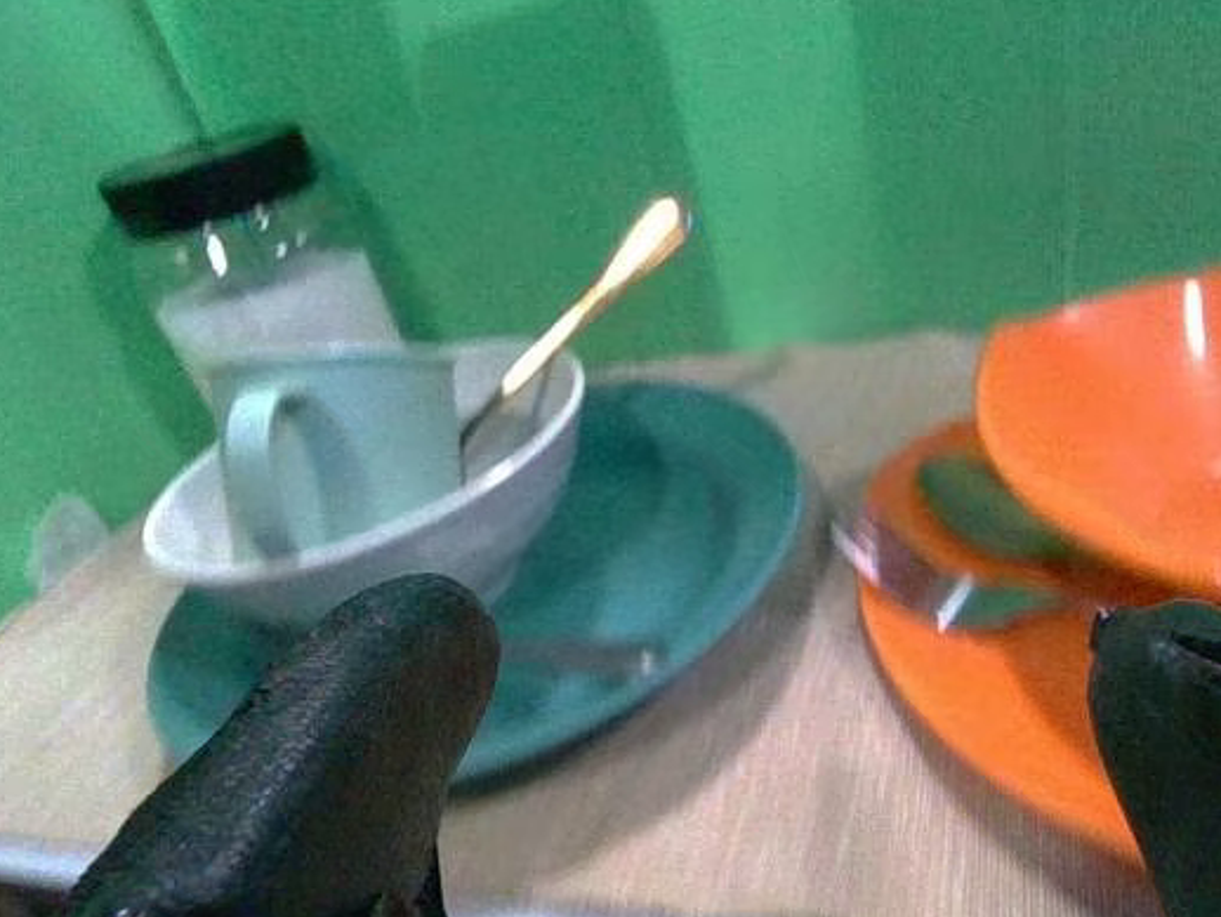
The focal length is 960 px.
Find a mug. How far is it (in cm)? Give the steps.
Pixel: (338, 432)
Endpoints: (219, 459), (458, 432)
Apparent size = √((458 - 219)² + (459 - 432)²) = 241 px
Real size ≈ 7.5 cm
Distance = focal length × real size / apparent size = 960 × 7.5 / 241 = 29.9 cm
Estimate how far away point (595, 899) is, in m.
0.23
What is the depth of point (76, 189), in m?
0.44
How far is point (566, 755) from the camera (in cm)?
27.0
